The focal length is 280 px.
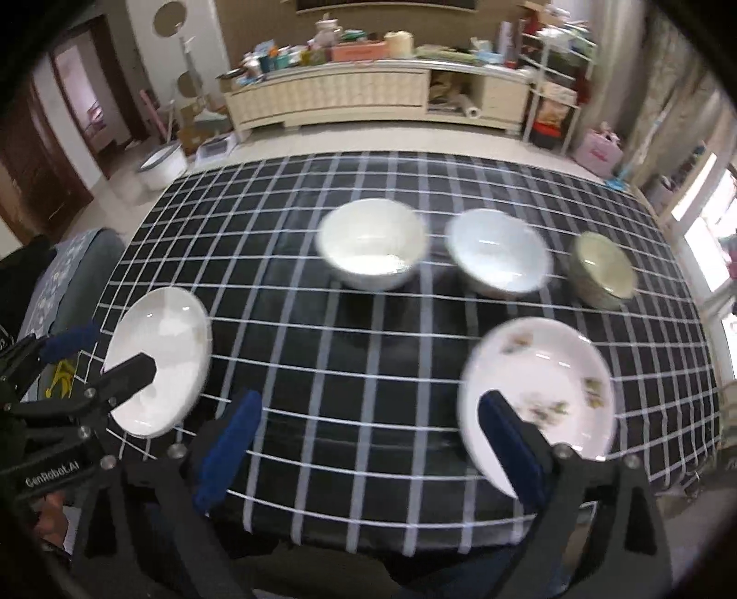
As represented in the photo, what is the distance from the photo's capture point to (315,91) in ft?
3.852

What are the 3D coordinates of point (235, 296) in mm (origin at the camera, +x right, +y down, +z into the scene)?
(-168, -20, 323)

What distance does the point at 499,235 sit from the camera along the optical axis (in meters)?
0.303

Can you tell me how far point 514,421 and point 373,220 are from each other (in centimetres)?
27.6

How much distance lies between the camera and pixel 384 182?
41.3 centimetres

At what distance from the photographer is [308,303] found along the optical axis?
0.312 meters

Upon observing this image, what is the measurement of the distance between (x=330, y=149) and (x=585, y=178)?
1479 millimetres

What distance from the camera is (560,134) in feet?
3.808

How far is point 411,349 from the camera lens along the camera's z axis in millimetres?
280

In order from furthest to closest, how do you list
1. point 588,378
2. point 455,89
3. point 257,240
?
point 455,89
point 257,240
point 588,378

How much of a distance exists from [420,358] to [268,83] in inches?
65.39

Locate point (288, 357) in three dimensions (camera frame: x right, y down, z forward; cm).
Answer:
(-8.5, 4.7, 28.2)

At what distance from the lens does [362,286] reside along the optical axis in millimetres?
281

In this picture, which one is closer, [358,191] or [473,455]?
[473,455]

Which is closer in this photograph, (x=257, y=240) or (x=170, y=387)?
(x=170, y=387)

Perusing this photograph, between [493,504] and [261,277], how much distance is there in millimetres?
362

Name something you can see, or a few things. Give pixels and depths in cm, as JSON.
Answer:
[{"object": "smaller greenish bowl", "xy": [601, 270], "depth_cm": 29.2}, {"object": "printed plate", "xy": [539, 391], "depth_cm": 24.1}, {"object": "large white bowl", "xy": [372, 249], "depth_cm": 33.1}]

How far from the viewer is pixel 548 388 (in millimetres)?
240
